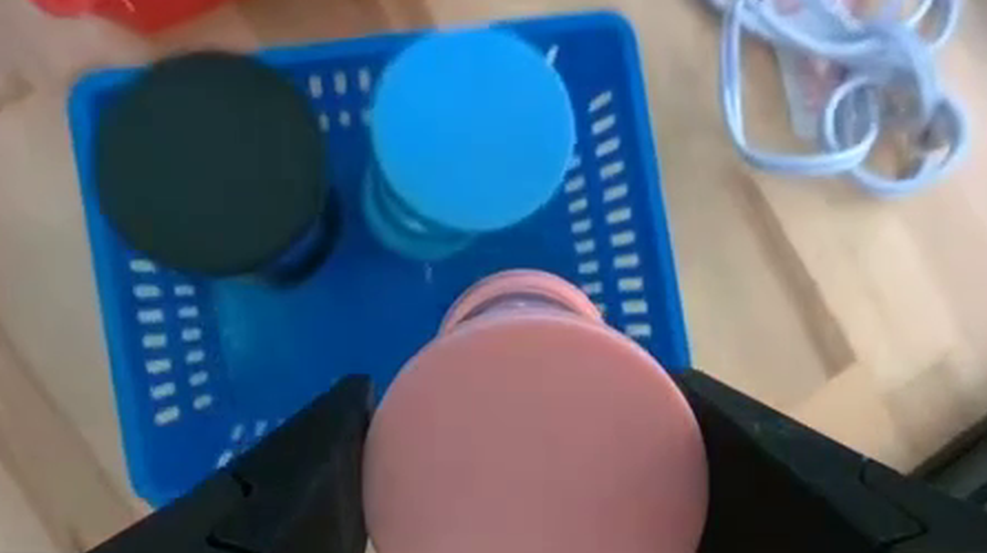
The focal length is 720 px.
If the robot turned its wrist camera as little as possible so that the blue basket seen at (229, 348) ended up dead centre, would it turn right or left? Left.
Would the part of the blue basket seen at (229, 348) survive a crop that discards the right half of the image? Yes.
